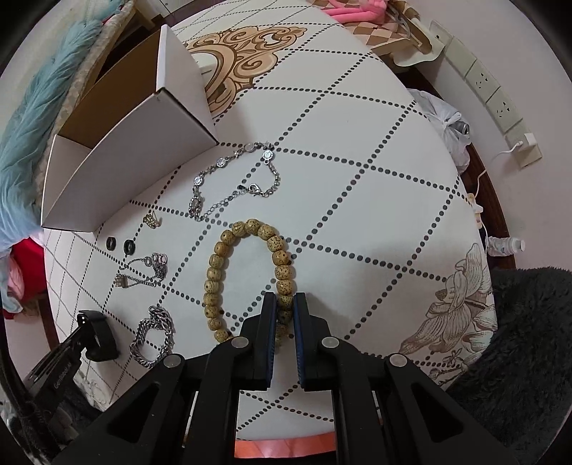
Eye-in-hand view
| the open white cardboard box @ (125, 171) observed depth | 13 centimeters. |
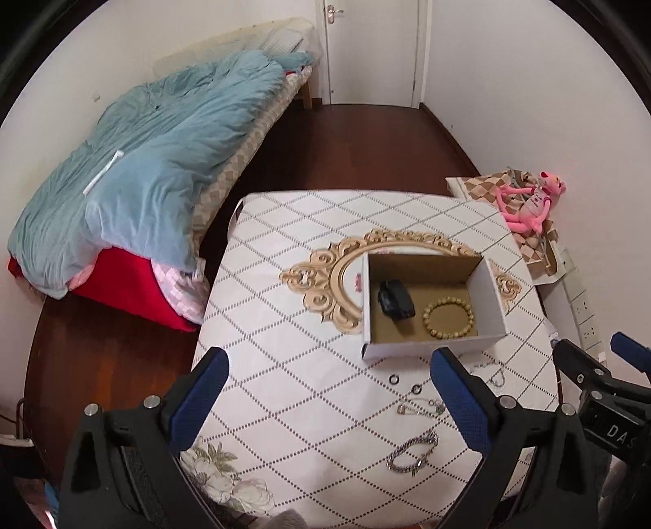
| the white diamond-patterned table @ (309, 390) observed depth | 29 centimeters. |
